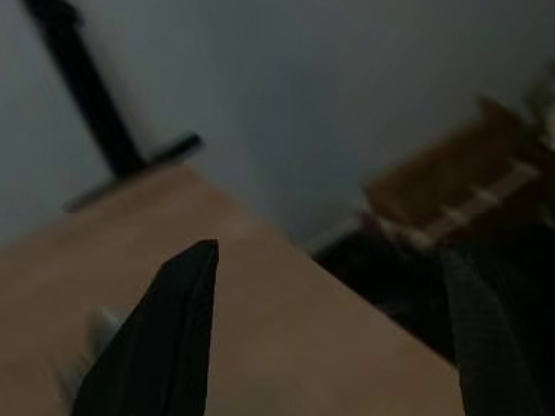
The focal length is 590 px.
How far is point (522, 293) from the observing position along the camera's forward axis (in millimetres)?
88

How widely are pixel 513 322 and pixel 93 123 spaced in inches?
34.09

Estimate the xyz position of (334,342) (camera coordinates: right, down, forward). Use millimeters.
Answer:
(29, 68, 301)

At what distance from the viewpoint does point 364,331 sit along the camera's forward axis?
11.80 inches

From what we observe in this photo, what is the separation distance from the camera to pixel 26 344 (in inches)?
16.17

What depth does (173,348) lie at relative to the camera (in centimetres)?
7.7

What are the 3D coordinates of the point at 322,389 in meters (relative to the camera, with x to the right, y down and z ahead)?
(0.021, 0.084, 0.276)

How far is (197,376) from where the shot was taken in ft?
0.284

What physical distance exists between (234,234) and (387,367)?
0.196 m

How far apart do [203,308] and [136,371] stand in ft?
0.068

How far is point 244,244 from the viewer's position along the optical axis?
423 millimetres

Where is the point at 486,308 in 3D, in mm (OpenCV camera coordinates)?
(31, 15, 89)

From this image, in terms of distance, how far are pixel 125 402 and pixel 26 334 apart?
15.56 inches

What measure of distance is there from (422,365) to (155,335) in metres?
0.210

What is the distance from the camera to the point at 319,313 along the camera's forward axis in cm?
32.4

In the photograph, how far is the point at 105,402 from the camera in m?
0.071

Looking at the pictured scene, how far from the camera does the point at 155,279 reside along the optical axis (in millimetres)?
97

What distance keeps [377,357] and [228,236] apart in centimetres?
18.7
